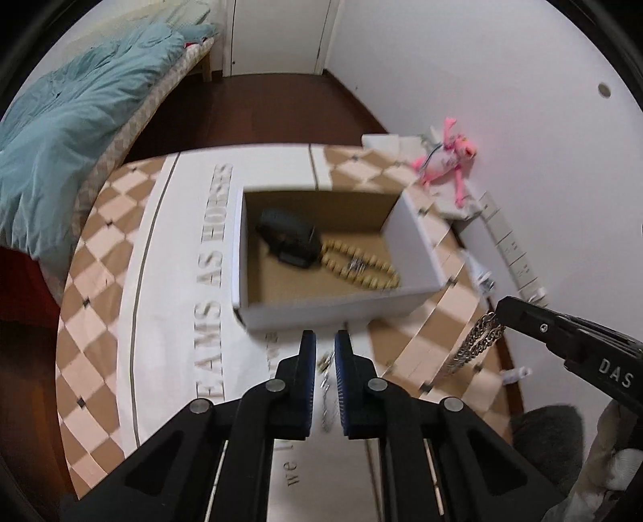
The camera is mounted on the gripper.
Q1. Need the farther of the open cardboard box near (418,237) and the surface at (317,80) from the camera.
A1. The surface at (317,80)

Q2. For this image, is the camera closer to the surface at (300,485) or not, when compared with the counter near (173,321)?
A2. Yes

Q3. Can you measure the open cardboard box near (418,237) to the surface at (245,385) in centimeters?
A3. 22.1 centimetres

Q4. Work out which of the surface at (245,385) and the surface at (438,464) is closer to the camera.
A4. The surface at (438,464)

Q5. depth check: the surface at (235,135) beyond the surface at (253,98)?
A5. No

Q6. Depth reading at the surface at (143,310) in centimeters?
A6. 21.0 centimetres

